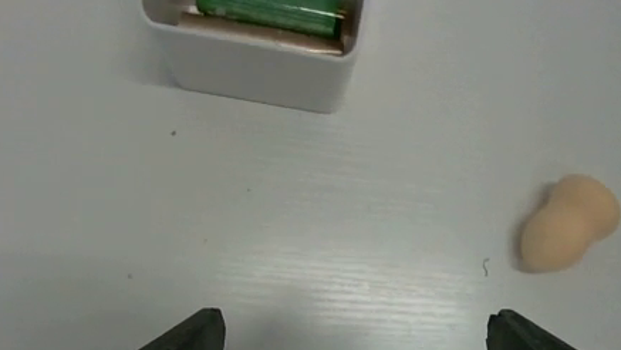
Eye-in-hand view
**Tell me if the green tube is on the left or right side of the fingertips as seen in the image.**
left

**If the box at [256, 69] had to go to where the green tube at [274, 6] is, what would the move be in the camera's left/right, up/down and forward/back directions? A rough figure will do.**
1 centimeter to the right, 3 centimeters up, 1 centimeter forward

